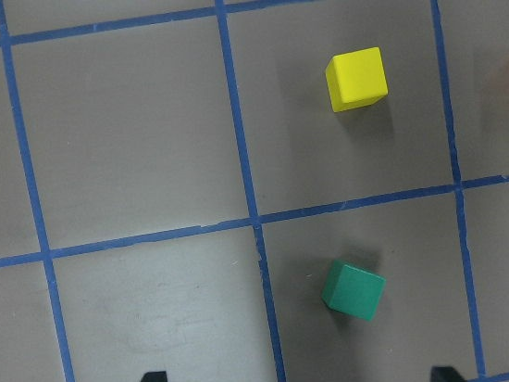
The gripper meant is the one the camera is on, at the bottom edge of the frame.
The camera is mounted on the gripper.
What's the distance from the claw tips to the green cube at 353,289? 30 cm.
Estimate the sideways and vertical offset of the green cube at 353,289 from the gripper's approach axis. 8 cm right, 4 cm down.
